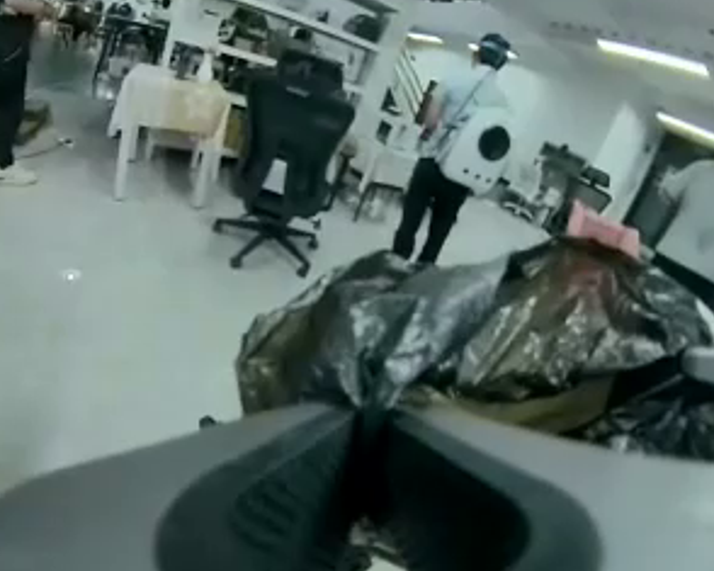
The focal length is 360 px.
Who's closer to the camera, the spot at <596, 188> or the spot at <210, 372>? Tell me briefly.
The spot at <210, 372>.
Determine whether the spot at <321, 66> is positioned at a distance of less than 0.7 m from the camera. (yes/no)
no
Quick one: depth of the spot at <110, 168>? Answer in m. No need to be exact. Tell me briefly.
2.3 m, roughly.
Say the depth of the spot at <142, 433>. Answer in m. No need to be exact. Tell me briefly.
Looks like 1.0 m.
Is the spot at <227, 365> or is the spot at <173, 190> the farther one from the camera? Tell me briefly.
Probably the spot at <173, 190>.
